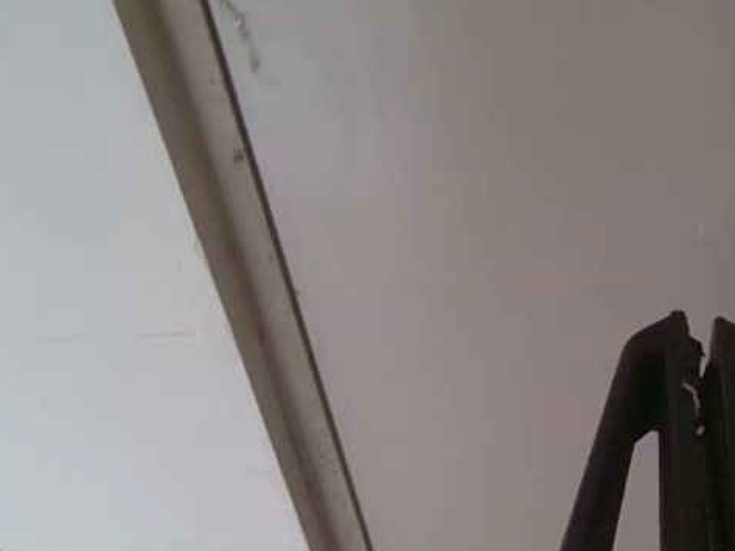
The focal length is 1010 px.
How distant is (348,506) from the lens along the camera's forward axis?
0.76 metres

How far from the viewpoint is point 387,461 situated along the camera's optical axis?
73.2cm

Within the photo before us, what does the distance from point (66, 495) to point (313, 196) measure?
0.31m

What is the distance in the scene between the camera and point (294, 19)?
57.4cm

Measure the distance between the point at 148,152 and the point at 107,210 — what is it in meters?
0.05

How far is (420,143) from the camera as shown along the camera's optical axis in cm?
59.0

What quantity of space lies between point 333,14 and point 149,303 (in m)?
0.22

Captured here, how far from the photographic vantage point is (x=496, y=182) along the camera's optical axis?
59.0 centimetres

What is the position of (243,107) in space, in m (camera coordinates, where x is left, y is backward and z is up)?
(0.065, -0.615, 0.092)

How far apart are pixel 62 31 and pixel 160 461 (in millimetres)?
297

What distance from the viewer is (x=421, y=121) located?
583 mm

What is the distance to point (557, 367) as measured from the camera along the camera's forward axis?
64.8cm

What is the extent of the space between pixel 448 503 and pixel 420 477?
0.104ft

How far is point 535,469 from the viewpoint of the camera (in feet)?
2.30

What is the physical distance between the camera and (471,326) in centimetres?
64.8

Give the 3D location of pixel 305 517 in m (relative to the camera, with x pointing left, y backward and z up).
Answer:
(0.043, -0.747, -0.177)

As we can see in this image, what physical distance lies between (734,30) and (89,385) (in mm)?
467

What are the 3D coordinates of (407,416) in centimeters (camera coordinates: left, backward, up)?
(-2.9, -70.3, -9.8)
